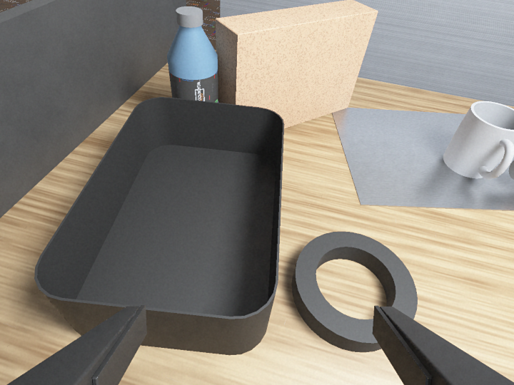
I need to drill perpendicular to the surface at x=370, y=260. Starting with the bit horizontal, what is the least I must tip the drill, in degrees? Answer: 0°.
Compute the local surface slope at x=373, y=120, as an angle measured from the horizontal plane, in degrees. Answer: 0°.
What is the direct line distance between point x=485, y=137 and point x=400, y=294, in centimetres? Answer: 25.5 cm.
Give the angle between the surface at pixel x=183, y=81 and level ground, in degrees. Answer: 90°.
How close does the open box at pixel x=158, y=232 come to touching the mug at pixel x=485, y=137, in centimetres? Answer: 25.1 cm.
